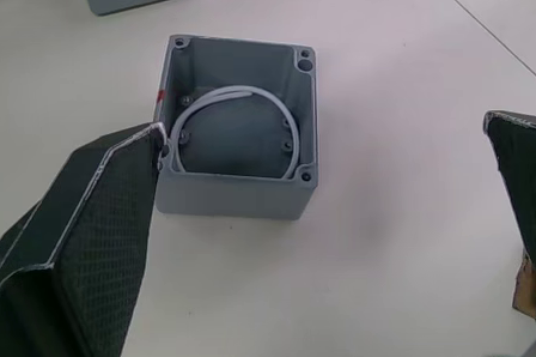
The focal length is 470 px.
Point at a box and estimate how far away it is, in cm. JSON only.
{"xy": [237, 126], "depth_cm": 20.6}
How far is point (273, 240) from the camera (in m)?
0.215
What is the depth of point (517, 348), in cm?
19.8
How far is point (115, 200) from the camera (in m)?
0.075
